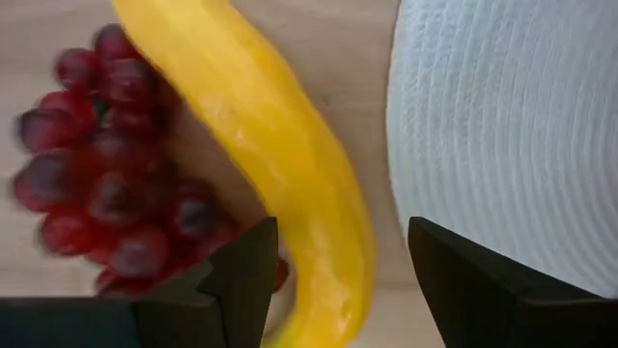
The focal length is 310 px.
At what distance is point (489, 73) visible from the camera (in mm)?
121

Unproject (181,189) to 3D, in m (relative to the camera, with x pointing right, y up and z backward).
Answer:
(-0.049, -0.005, -0.118)

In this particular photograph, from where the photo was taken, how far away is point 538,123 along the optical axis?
0.126 metres

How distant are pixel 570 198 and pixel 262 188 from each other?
0.440 feet

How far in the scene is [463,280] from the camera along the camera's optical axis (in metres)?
0.072

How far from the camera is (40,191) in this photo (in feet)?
0.310

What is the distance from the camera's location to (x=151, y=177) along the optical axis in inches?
4.32

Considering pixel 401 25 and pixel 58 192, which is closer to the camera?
pixel 58 192

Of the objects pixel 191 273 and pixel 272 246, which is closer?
pixel 191 273

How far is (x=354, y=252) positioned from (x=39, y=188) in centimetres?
10.4

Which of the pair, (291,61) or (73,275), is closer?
(291,61)

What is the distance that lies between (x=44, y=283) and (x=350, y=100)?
0.589 feet

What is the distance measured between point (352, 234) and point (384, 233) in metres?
0.039

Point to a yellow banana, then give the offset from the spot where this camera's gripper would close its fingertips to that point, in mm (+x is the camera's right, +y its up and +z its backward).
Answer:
[280,165], offset (-20, 23, 6)

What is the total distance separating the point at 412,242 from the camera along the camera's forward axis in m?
0.100

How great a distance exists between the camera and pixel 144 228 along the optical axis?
0.103m

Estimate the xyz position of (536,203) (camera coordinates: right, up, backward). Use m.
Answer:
(0.100, -0.012, -0.138)

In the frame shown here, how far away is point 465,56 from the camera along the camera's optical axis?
119 millimetres
